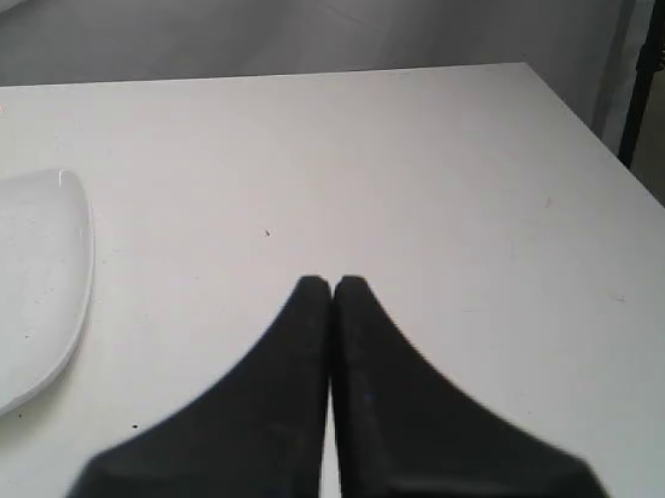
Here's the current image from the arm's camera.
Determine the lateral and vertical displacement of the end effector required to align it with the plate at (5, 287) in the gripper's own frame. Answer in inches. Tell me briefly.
It's 7.9 inches to the left and 4.8 inches down.
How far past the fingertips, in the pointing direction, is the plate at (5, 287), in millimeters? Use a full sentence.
The axial distance from the jaws to the plate at (5, 287) is 238 millimeters.
